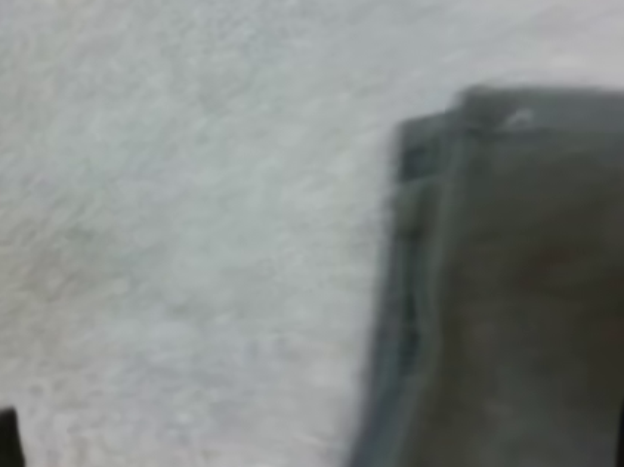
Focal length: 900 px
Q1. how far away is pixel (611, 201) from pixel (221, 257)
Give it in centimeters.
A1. ~13.4 centimeters

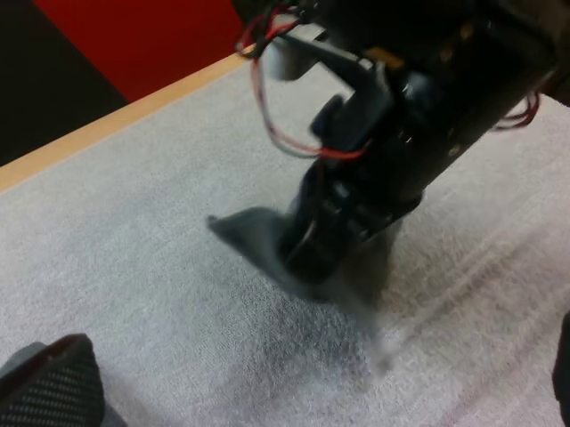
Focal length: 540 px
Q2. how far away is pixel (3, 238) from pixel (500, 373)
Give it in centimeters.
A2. ~50.8 centimeters

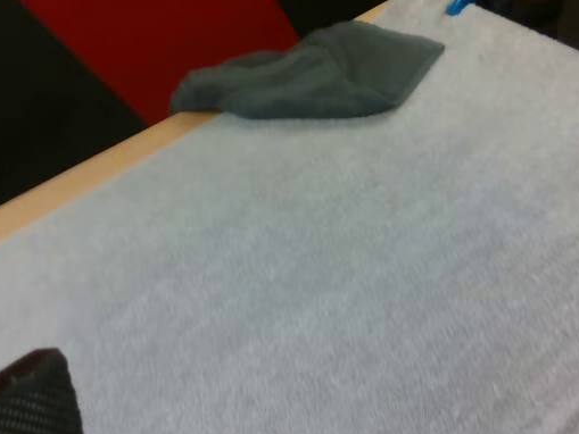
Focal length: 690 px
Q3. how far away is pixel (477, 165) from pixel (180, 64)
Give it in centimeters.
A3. ~56.0 centimeters

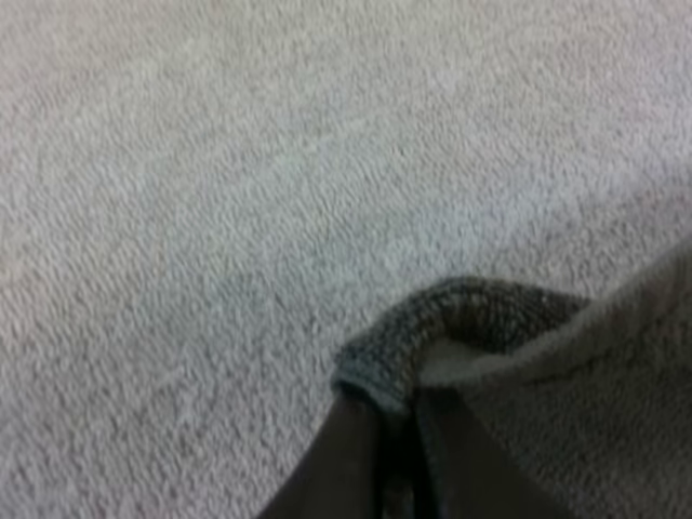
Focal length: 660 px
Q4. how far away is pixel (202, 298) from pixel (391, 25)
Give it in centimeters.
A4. ~11.5 centimeters

